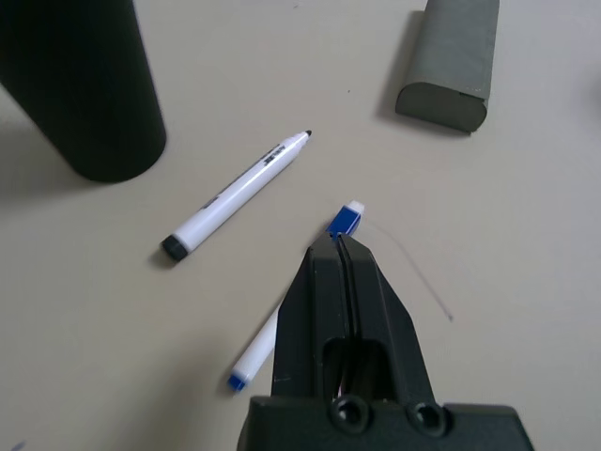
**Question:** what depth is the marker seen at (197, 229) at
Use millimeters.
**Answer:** 200 mm.

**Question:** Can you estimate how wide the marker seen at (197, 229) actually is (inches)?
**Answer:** 0.5 in.

